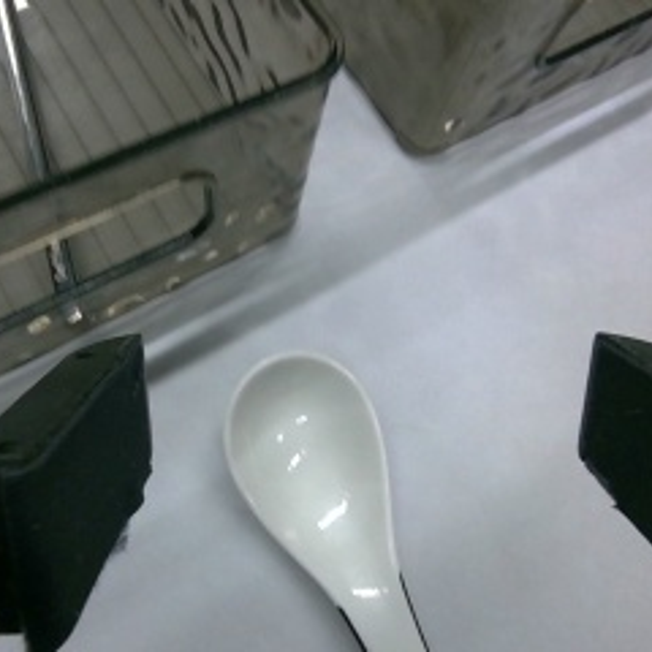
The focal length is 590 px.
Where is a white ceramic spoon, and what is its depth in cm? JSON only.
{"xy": [302, 430], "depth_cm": 17.3}
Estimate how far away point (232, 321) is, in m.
0.182
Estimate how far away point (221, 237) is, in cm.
16.3
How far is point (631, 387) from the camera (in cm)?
8.6
